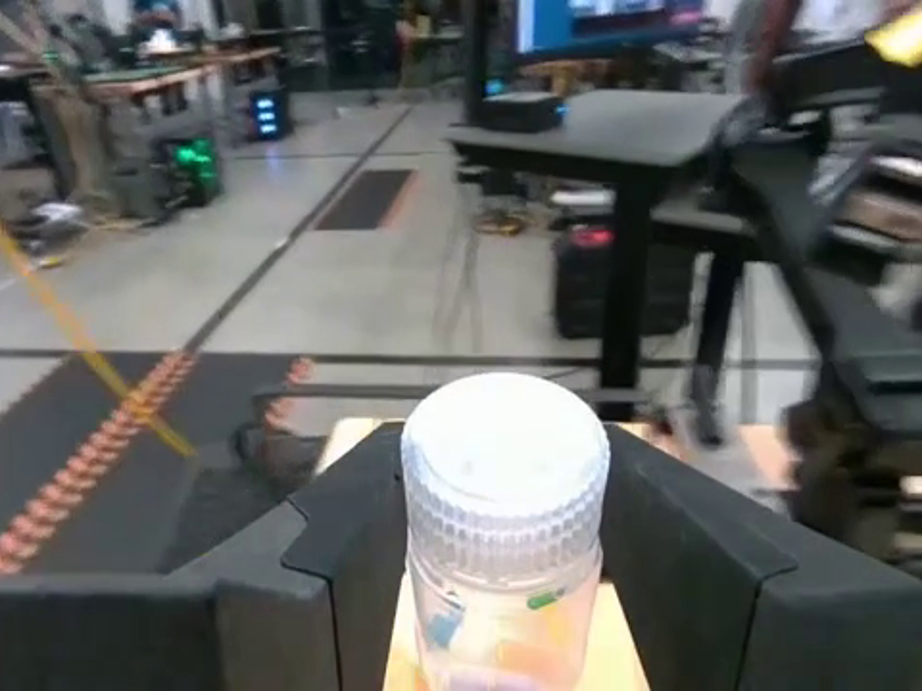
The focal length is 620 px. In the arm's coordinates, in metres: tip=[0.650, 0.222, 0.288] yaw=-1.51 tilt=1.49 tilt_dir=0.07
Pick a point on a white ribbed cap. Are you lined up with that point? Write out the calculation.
White ribbed cap: pixel (504, 444)
Going straight down, the gripper lands at: (496, 461)
Error right in the picture: about 0.000 m
Error up in the picture: about -0.013 m (measured in the arm's xy plane; from this camera angle, the point appears above the landing spot)
Picture right, in the arm's axes = (cos(yaw), sin(yaw)) = (cos(-1.51), sin(-1.51)) = (0.061, -0.998)
Picture up, in the arm's axes = (-sin(yaw), cos(yaw)) = (0.998, 0.061)
Move = error right * picture right + error up * picture up = 0.000 * (0.061, -0.998) + (-0.013) * (0.998, 0.061) = (-0.013, -0.001) m
Target = tip + move = (0.650, 0.222) + (-0.013, -0.001) = (0.637, 0.221) m
Length of the move = sqrt((-0.013)^2 + (-0.001)^2) = 0.013 m
Lined up (within 0.02 m)? 0.013 < 0.02, so yes
